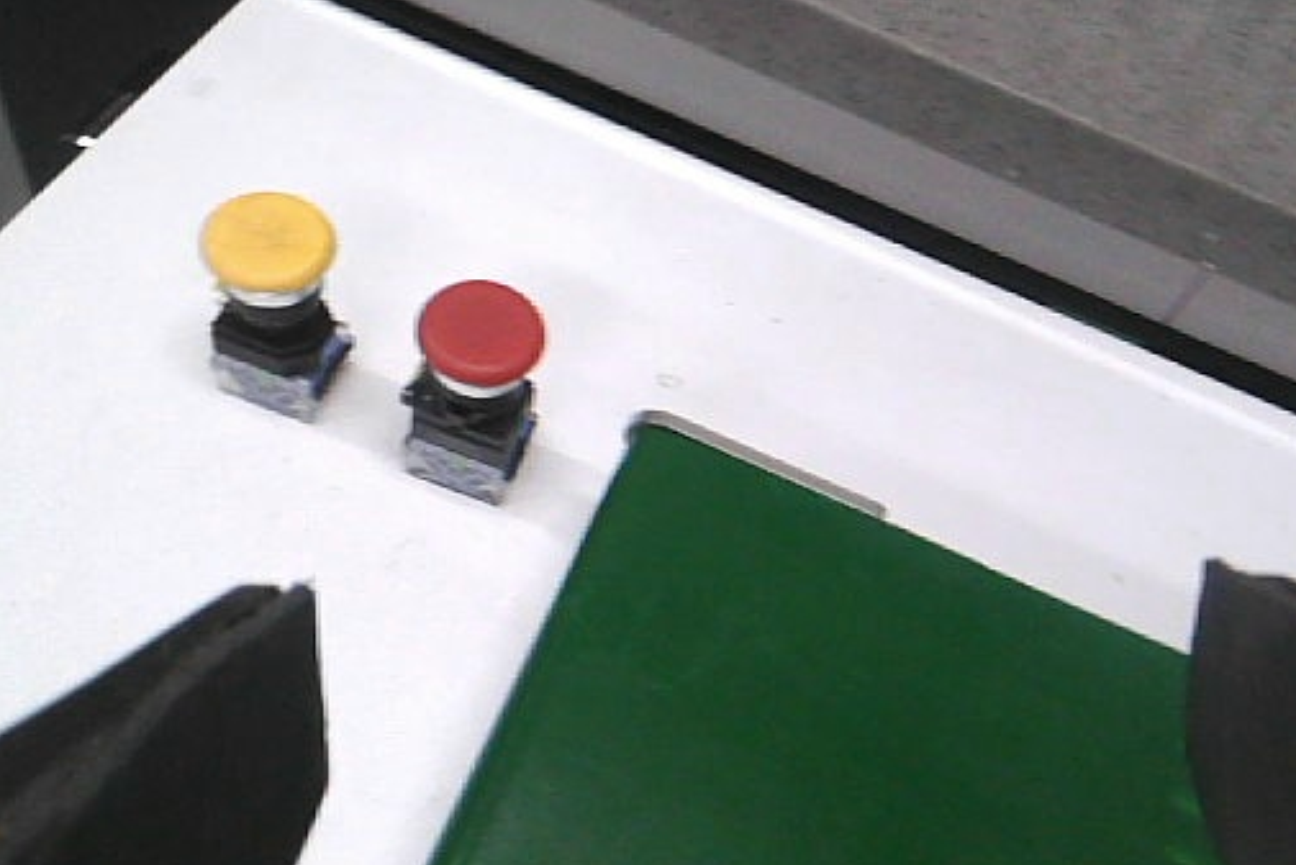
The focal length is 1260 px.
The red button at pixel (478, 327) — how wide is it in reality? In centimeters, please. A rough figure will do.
It's about 4 centimeters across.
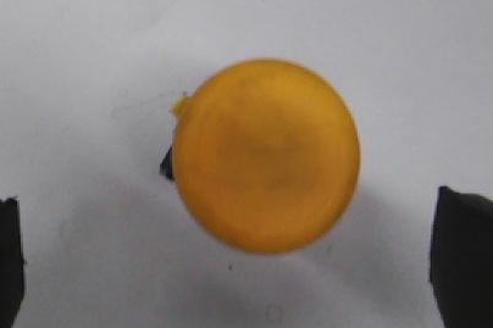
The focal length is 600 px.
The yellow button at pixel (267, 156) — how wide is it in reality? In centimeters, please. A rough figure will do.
It's about 4 centimeters across.
